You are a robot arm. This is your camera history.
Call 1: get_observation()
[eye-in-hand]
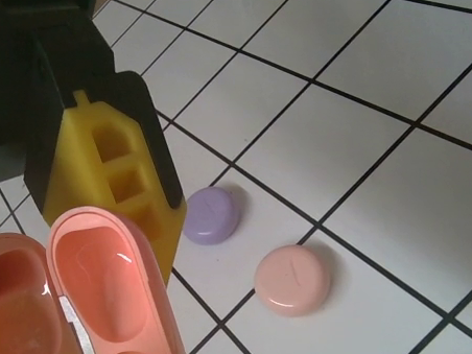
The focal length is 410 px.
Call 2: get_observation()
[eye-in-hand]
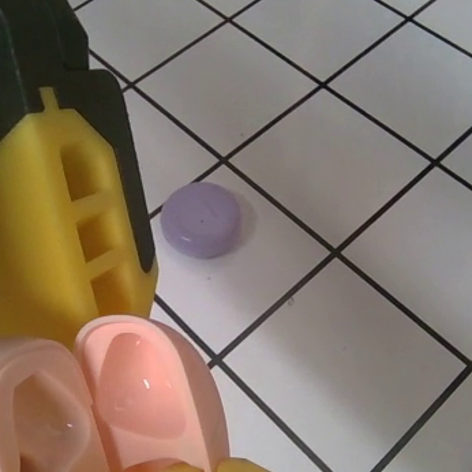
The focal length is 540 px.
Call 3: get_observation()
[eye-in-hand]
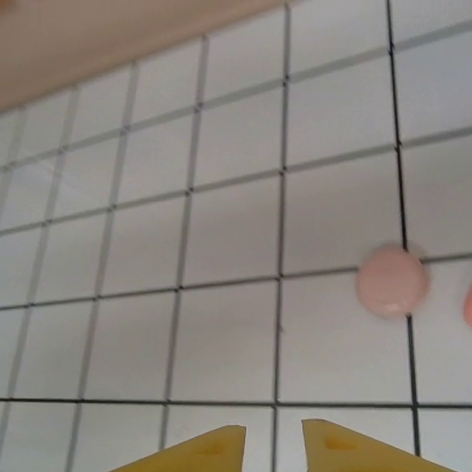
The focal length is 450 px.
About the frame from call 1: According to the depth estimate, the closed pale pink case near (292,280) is 27 cm from the camera.
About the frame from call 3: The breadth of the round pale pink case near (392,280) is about 5 cm.
